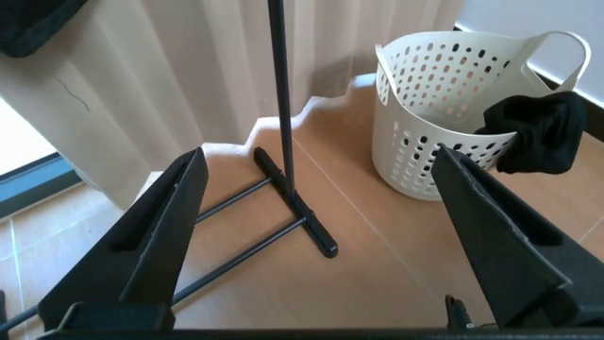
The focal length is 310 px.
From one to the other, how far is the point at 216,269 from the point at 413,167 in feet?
1.86

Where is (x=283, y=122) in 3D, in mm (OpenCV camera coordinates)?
(-30, -98, 645)

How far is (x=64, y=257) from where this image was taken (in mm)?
842

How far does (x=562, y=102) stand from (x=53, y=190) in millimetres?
1355

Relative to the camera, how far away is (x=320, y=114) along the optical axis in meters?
1.14

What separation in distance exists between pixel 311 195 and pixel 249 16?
517 millimetres

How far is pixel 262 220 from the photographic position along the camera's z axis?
34.95 inches

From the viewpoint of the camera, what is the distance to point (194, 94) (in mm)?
843

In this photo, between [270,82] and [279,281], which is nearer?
[279,281]

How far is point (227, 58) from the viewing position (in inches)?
30.05

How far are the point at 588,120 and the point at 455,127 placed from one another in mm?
453

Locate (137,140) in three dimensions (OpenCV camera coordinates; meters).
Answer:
(-0.423, -0.077, 0.814)

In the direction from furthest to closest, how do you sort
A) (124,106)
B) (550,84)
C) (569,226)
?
(550,84), (569,226), (124,106)

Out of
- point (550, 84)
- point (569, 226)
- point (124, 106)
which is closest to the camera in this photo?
point (124, 106)

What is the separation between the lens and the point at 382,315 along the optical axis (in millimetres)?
734

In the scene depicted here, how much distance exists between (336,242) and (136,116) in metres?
0.60

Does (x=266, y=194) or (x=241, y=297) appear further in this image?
(x=266, y=194)

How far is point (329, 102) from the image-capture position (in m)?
1.17

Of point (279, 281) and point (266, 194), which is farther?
point (266, 194)

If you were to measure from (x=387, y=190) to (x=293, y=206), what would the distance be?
290mm

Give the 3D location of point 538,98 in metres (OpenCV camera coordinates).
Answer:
(0.542, -0.160, 0.689)

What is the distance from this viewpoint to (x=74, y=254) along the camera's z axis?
844mm

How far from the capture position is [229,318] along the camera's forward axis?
73.7 cm
